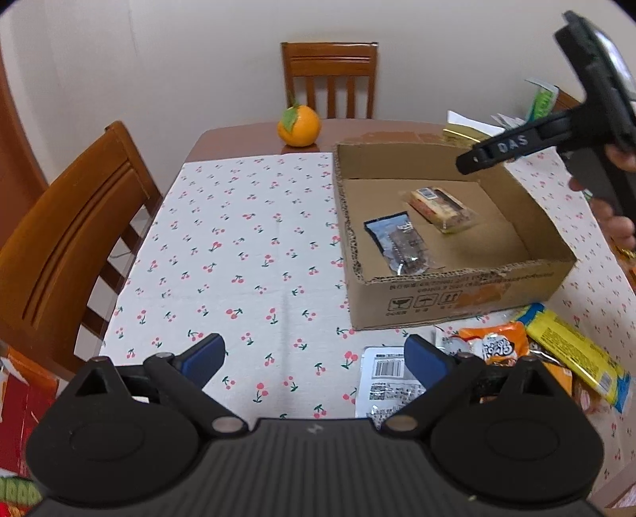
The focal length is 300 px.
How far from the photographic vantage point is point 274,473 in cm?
4.5

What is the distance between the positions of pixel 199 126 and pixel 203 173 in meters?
0.942

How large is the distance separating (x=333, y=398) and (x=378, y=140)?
49.5 cm

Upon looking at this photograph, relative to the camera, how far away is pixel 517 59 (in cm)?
89.8

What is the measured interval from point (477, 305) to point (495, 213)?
0.625ft

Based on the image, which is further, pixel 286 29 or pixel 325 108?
pixel 325 108

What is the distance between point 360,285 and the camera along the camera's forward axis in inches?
8.64

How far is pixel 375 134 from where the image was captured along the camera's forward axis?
568 mm

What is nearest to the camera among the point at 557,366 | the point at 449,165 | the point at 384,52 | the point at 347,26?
the point at 557,366

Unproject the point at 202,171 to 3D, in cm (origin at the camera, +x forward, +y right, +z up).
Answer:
(47.6, -19.7, 16.8)

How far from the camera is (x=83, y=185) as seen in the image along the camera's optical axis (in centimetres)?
32.8

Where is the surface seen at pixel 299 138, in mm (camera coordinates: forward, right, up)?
(496, -26, 230)

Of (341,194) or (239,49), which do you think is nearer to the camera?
(341,194)

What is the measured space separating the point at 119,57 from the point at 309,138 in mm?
1172

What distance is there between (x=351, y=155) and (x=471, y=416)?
38.8cm

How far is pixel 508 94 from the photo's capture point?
1.054 m

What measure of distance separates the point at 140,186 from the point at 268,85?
0.907 metres

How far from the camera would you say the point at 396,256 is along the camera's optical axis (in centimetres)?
29.9

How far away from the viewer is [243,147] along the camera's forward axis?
53.2cm

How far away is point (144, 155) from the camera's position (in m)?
1.269

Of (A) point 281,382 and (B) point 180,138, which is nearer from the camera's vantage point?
(A) point 281,382

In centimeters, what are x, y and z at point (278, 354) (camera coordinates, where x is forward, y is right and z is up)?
(25.8, -3.2, -7.9)

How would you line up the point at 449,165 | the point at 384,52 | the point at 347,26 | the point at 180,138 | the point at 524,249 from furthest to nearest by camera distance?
the point at 180,138
the point at 384,52
the point at 347,26
the point at 449,165
the point at 524,249
